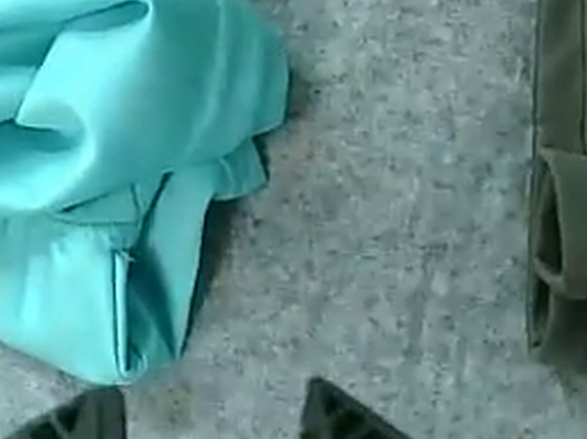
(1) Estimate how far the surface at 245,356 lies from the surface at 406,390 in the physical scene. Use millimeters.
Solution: Somewhere around 47 millimeters.
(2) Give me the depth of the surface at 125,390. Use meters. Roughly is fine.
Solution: Roughly 0.30 meters from the viewpoint.
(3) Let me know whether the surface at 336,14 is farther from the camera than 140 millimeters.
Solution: Yes.
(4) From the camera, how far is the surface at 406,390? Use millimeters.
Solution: Estimated at 289 millimeters.
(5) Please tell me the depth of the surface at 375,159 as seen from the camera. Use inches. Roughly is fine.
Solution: I'd estimate 12 inches.
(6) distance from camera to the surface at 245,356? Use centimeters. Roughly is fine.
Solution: Close to 30 centimeters.
